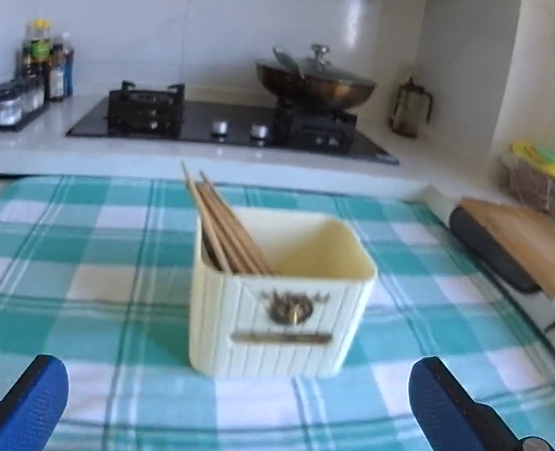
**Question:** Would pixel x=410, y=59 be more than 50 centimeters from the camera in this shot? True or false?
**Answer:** True.

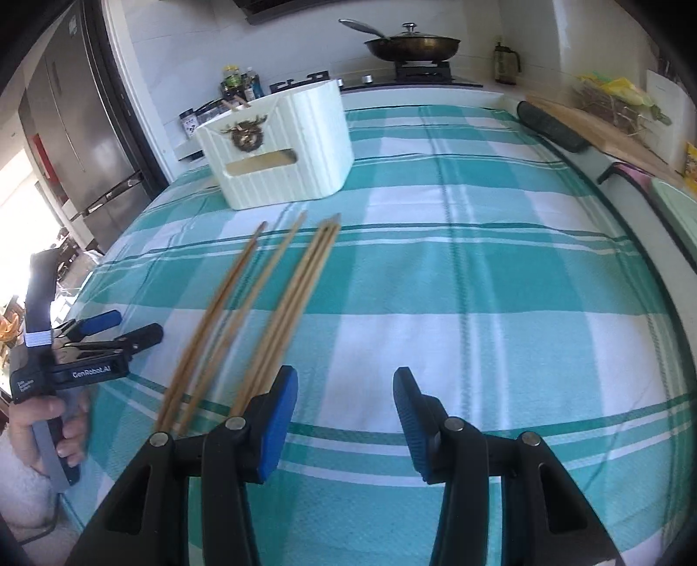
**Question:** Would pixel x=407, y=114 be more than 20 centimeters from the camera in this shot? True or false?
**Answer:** True.

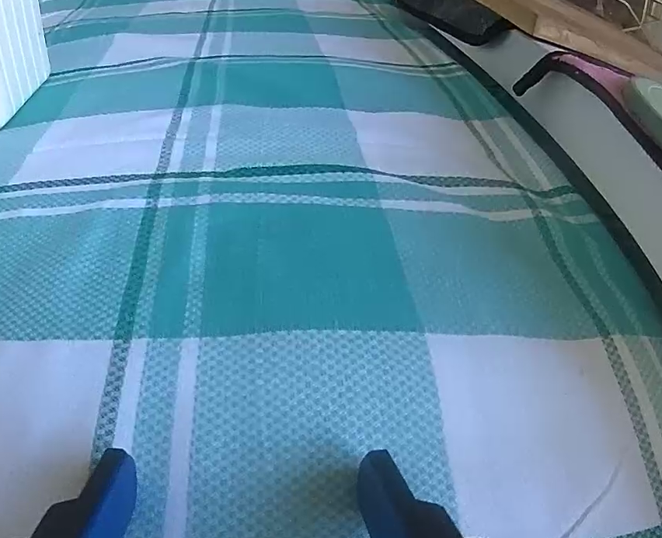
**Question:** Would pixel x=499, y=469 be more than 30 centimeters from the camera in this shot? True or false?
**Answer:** False.

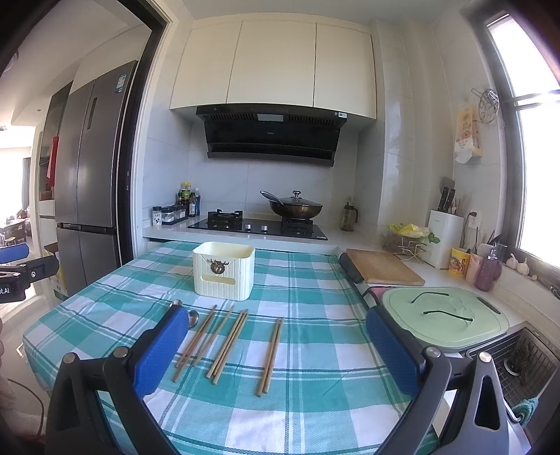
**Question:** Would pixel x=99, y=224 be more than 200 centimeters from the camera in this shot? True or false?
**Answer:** False.

